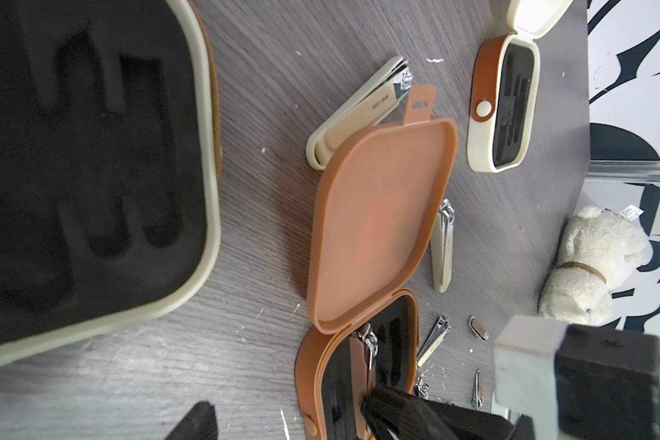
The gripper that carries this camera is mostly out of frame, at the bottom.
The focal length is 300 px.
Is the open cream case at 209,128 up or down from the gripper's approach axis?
up

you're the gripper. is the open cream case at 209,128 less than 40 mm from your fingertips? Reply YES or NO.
NO

